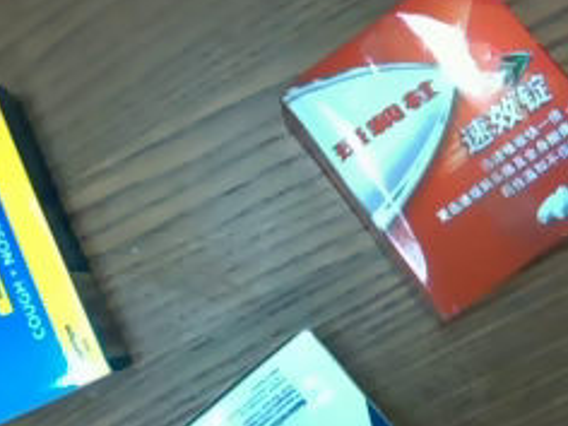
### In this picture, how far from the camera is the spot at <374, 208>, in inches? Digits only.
9.7

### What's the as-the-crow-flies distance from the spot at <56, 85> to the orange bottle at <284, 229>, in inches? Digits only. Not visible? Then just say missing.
missing

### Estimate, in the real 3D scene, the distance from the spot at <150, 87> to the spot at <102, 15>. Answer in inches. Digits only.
1.3

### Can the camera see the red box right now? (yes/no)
Yes

